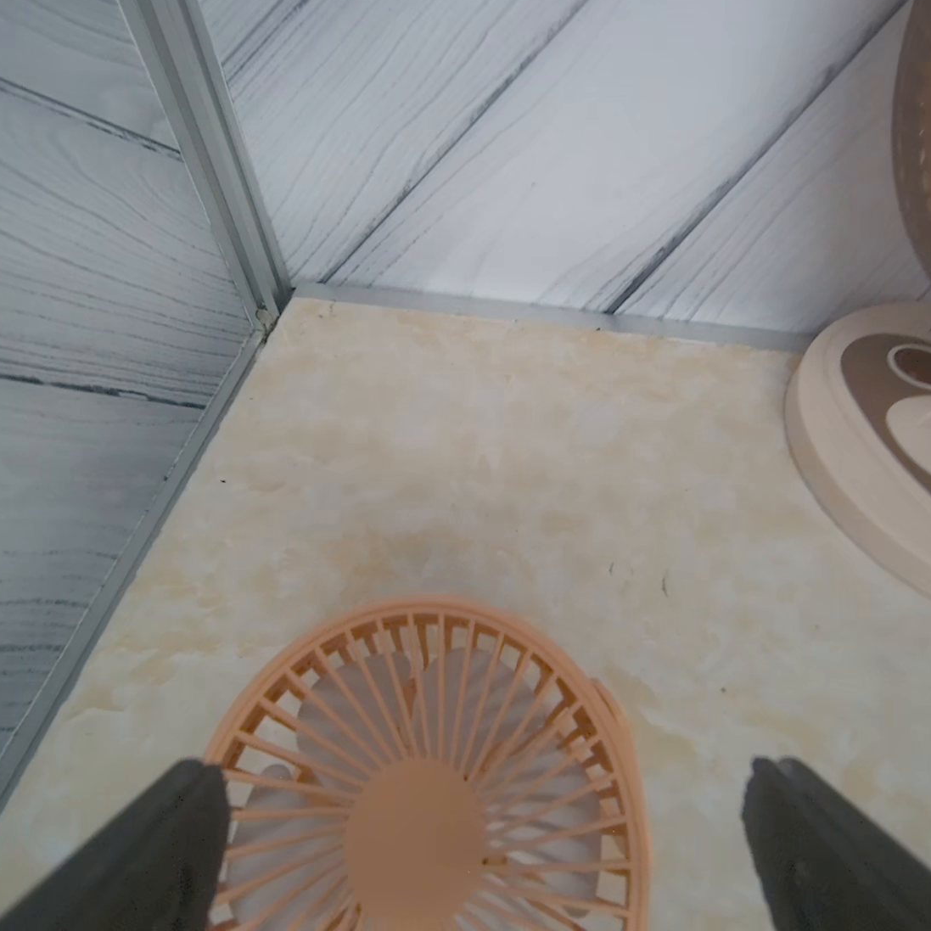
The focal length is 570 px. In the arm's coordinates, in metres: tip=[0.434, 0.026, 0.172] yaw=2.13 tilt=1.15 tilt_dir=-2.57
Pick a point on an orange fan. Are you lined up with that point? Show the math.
Orange fan: pixel (428, 705)
Where the gripper would land if lowered vertically: (460, 815)
Error right in the image ≈ -0.010 m
Error up in the image ≈ 0.026 m
Image right, in the arm's axes = (cos(yaw), sin(yaw)) = (cos(2.13), sin(2.13)) = (-0.531, 0.848)
Image up, in the arm's axes = (-sin(yaw), cos(yaw)) = (-0.848, -0.531)
Move = error right × image right + error up × image up = -0.010 × (-0.531, 0.848) + 0.026 × (-0.848, -0.531) = (-0.017, -0.022) m
Target = tip + move = (0.434, 0.026) + (-0.017, -0.022) = (0.417, 0.004) m
Distance to move = √((-0.017)² + (-0.022)²) = 0.028 m
Lined up (within 0.02 m)? 0.028 ≥ 0.02, so no
